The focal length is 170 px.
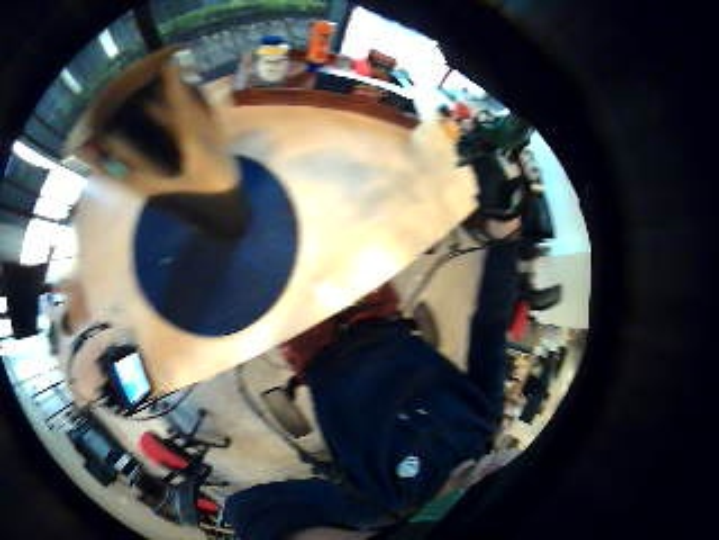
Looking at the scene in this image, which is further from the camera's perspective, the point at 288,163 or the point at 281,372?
the point at 281,372

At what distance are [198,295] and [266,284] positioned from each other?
14.4 cm

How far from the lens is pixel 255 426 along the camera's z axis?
4.500ft

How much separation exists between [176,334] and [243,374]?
4.244ft

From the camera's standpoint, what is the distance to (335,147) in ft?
1.12

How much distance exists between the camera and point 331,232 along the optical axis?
348 mm

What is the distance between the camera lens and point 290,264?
330 mm

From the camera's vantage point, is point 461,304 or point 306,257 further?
point 461,304

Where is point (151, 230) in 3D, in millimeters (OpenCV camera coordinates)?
(-353, -101, 300)

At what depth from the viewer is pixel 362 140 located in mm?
346

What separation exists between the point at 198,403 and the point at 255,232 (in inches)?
77.95

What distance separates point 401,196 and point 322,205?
0.20 metres

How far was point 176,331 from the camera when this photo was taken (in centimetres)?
32.1

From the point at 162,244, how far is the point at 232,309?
0.707ft

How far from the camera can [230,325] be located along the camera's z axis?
0.33m

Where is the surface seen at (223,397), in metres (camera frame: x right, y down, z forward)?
(-0.800, 1.158, 1.333)

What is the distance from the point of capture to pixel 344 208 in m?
0.35

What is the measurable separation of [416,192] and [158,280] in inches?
25.27

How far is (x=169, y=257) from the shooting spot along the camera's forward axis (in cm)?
30.9

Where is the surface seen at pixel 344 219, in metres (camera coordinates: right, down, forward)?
(0.076, -0.115, 0.349)

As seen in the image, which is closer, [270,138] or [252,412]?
[270,138]
